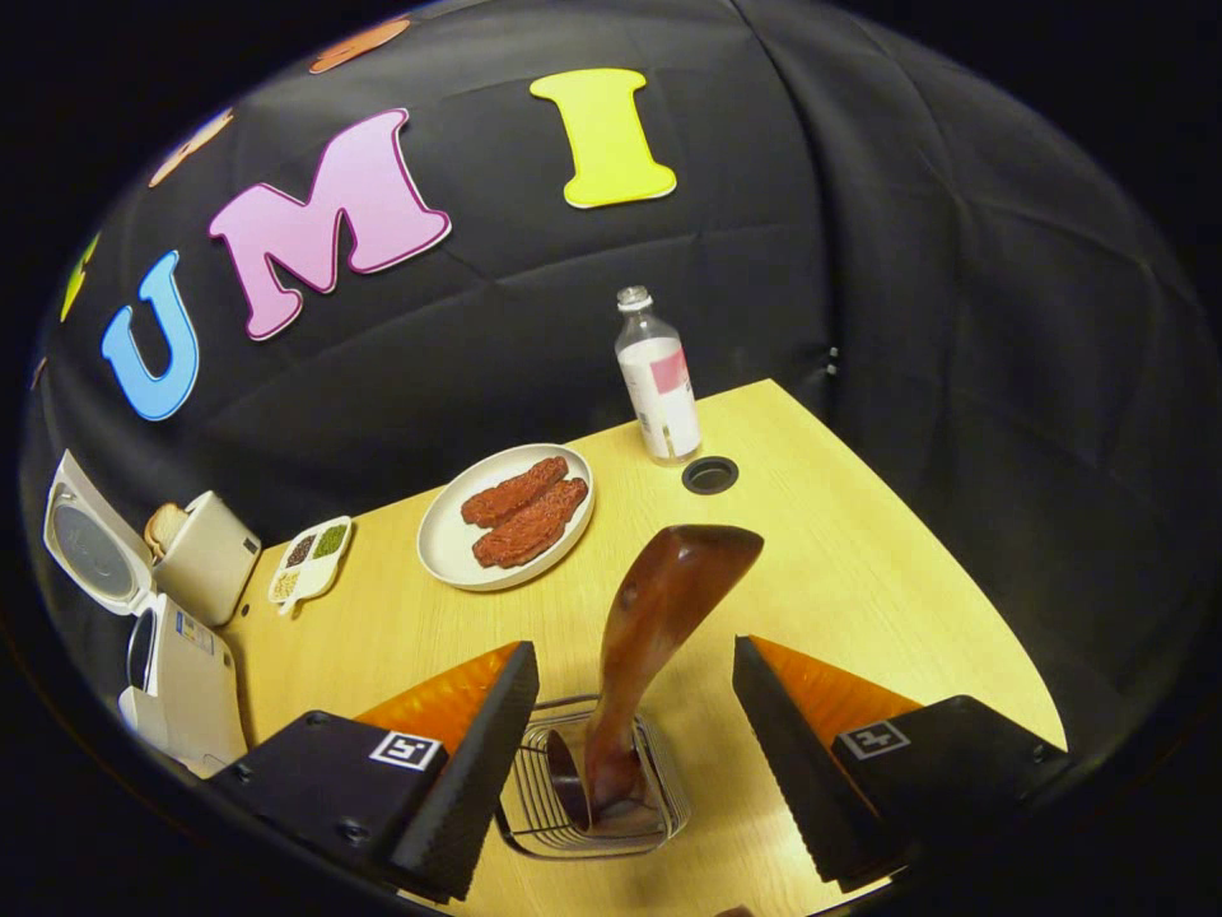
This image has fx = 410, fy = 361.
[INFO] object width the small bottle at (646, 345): 2.3 inches
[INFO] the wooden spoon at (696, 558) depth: 3.7 inches
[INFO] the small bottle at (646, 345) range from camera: 13.7 inches
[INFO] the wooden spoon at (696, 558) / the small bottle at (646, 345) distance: 11.6 inches
